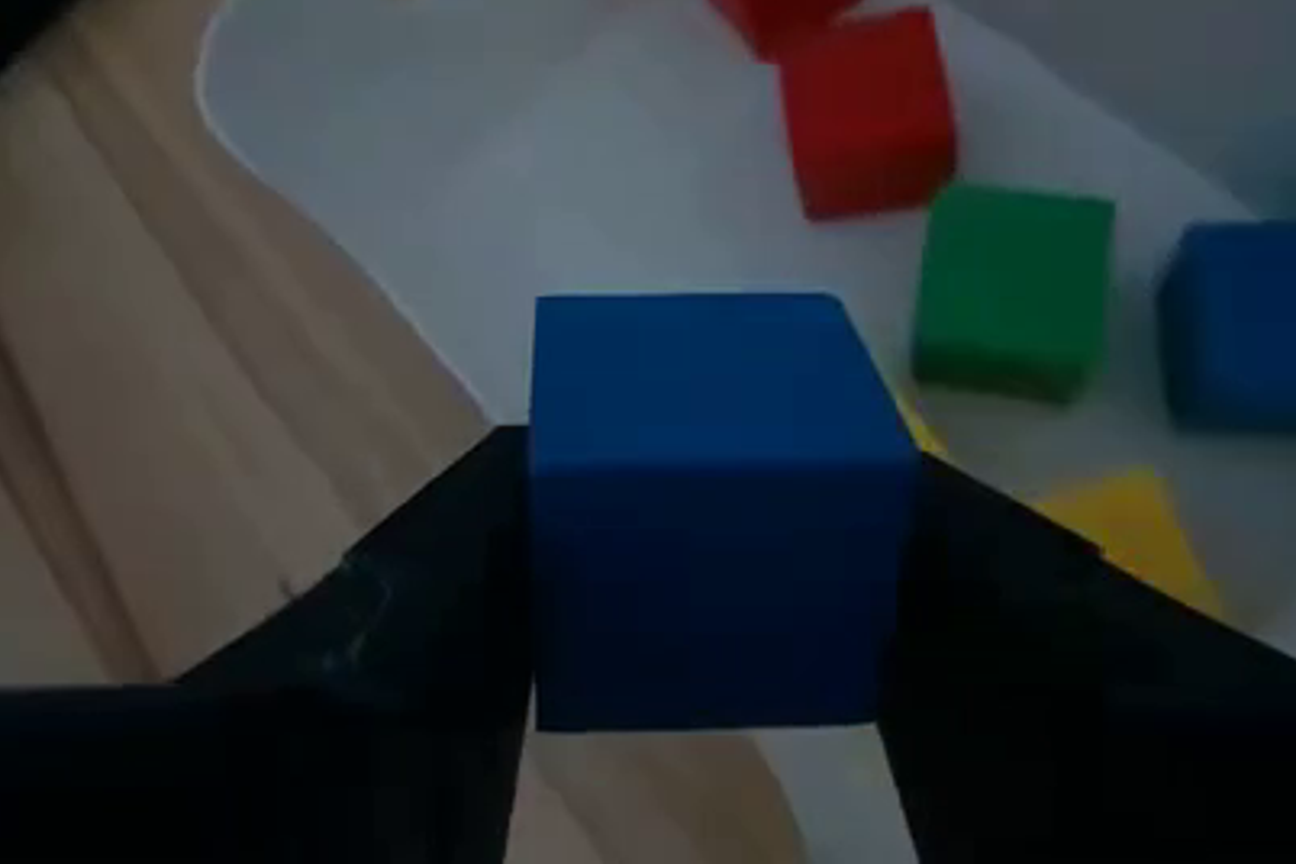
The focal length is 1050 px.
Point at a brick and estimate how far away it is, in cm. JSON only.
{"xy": [1013, 288], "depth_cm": 17.4}
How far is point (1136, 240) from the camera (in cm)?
19.9
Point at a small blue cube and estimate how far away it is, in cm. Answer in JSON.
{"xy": [726, 459], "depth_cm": 8.0}
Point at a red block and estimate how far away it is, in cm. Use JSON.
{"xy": [862, 72], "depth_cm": 19.5}
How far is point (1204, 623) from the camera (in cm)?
6.6
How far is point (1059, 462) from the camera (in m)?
0.193
